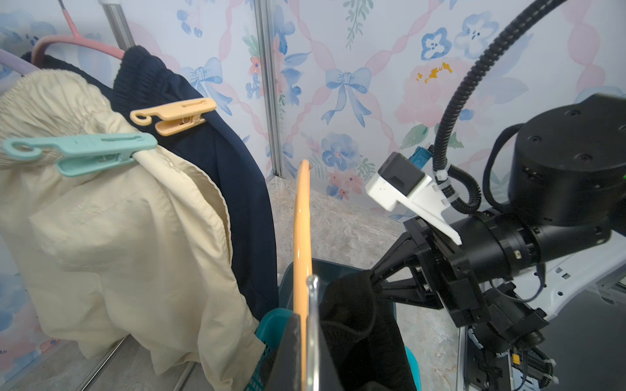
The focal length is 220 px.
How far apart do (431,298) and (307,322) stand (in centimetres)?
19.0

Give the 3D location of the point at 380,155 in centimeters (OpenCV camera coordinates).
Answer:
(23.3, -13.2, 70.6)

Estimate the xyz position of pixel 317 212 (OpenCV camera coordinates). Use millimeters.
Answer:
(31, 44, 760)

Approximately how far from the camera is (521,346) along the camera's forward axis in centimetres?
37.4

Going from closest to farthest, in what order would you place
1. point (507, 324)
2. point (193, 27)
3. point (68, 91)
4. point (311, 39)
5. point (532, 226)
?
point (68, 91), point (532, 226), point (507, 324), point (193, 27), point (311, 39)

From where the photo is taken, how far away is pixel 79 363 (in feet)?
1.405

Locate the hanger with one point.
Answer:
(301,220)

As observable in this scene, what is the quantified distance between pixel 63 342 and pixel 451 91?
3.319 ft

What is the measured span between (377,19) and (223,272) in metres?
0.627

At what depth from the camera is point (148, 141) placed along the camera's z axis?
0.173 metres

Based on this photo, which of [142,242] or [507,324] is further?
[507,324]

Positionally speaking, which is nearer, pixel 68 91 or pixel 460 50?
pixel 68 91

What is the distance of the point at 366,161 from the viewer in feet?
2.435

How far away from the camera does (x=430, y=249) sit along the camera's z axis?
0.201 m

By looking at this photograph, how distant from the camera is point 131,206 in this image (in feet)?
0.652

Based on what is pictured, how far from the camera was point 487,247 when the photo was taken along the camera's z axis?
0.191 meters

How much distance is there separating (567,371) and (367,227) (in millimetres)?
478

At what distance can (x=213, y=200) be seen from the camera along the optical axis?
237 mm
